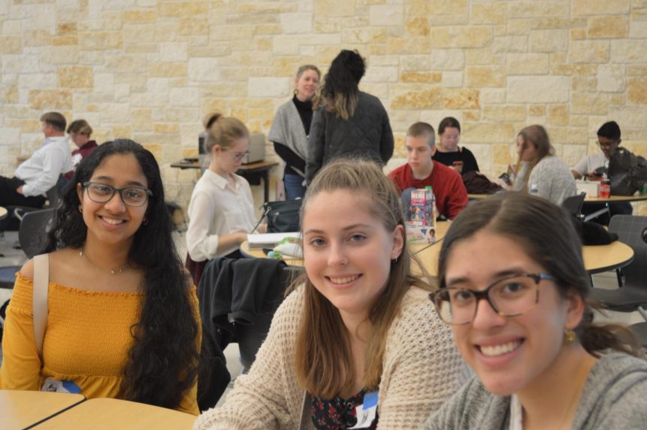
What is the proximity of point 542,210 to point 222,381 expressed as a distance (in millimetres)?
1415

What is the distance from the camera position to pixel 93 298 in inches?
85.4

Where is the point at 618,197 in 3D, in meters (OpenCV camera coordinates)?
(2.25, -0.13, 6.03)

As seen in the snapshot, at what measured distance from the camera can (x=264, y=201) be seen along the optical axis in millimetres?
8831

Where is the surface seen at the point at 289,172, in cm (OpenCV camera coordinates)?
(-29, -36, 669)

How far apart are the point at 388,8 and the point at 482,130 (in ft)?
5.23

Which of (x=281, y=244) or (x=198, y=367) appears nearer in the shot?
(x=198, y=367)

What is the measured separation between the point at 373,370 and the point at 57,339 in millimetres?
934

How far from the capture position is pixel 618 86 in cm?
769

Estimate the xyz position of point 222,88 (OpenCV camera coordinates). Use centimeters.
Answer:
(-114, -142, 888)

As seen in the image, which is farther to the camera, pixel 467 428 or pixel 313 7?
pixel 313 7

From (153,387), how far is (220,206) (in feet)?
6.25

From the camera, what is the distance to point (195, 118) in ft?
29.5

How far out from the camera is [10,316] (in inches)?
83.9

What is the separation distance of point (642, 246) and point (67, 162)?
18.1 feet

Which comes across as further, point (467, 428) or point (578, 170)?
point (578, 170)

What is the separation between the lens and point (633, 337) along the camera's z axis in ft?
4.03

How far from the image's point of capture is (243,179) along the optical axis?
4209mm

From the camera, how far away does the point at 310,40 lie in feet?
27.9

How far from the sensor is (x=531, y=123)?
26.1 ft

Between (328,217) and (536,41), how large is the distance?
22.1 ft

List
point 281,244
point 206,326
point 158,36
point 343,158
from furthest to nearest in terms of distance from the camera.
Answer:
point 158,36 > point 281,244 > point 206,326 > point 343,158

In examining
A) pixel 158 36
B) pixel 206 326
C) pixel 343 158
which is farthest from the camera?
pixel 158 36
